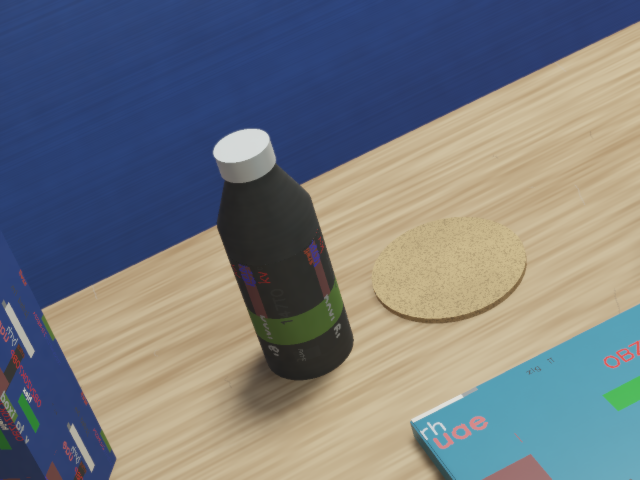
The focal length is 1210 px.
depth to the bottle at (x=280, y=260) (centimetres): 64
viewer distance to the coaster at (x=449, y=270) (centimetres): 73
shallower of the spot at (x=312, y=369) and the spot at (x=134, y=159): spot at (x=312, y=369)
camera depth of the spot at (x=612, y=431) (centimetres): 59
camera-to-spot at (x=282, y=352) distance (centimetres): 68
the coaster at (x=449, y=270) to the bottle at (x=280, y=260) dist (centimetres): 13
camera depth of the spot at (x=253, y=390) (centimetres): 69
the spot at (x=86, y=384) depth (centimetres): 73
